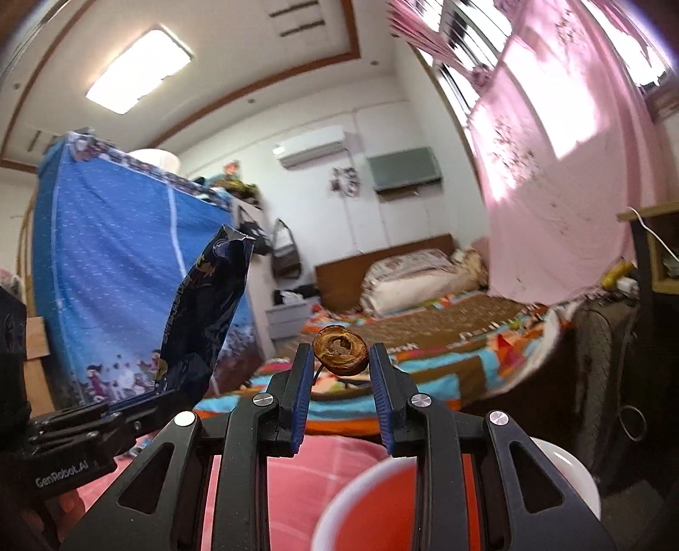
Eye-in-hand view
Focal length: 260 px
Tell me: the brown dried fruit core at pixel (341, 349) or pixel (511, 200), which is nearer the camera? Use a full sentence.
Of the brown dried fruit core at pixel (341, 349) and pixel (511, 200), the lower depth value goes to the brown dried fruit core at pixel (341, 349).
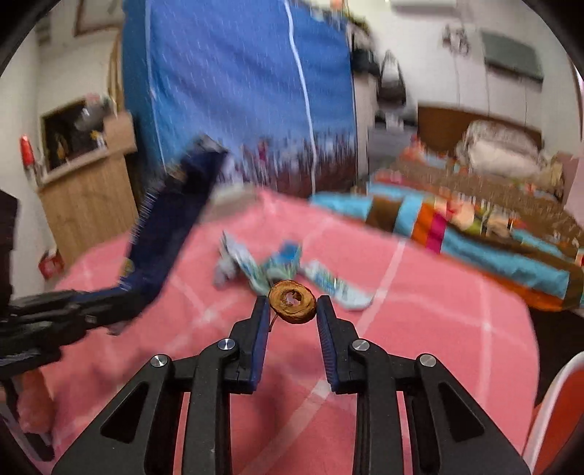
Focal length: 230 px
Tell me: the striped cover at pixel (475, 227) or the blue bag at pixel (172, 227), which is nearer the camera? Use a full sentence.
Of the striped cover at pixel (475, 227) and the blue bag at pixel (172, 227), the lower depth value goes to the blue bag.
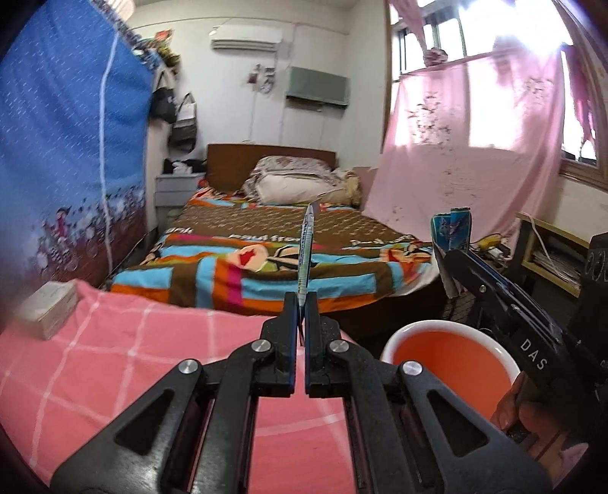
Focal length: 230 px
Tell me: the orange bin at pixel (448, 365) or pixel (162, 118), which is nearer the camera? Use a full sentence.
Of the orange bin at pixel (448, 365) and pixel (162, 118), the lower depth value goes to the orange bin at pixel (448, 365).
